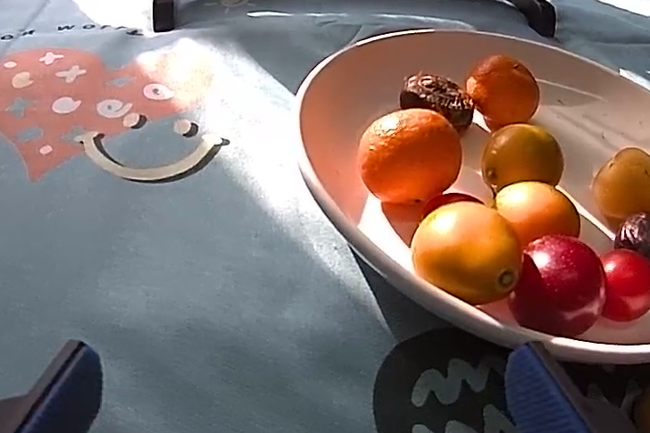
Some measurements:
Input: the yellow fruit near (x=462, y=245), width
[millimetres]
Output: 37 mm
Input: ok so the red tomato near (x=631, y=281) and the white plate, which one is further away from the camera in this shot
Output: The white plate
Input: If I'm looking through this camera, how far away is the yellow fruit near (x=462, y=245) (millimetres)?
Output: 174 mm
